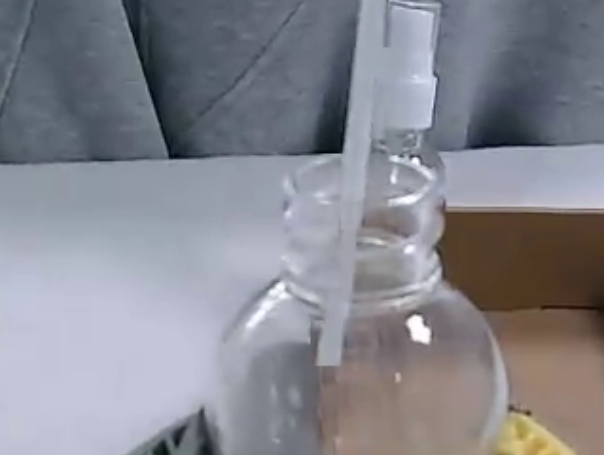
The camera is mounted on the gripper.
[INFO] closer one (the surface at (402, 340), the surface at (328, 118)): surface at (402, 340)
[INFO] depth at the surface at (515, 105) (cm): 60.4
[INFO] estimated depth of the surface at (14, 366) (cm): 41.1
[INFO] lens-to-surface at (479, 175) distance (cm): 59.1
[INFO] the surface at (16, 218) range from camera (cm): 52.7
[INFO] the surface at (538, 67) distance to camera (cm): 58.4
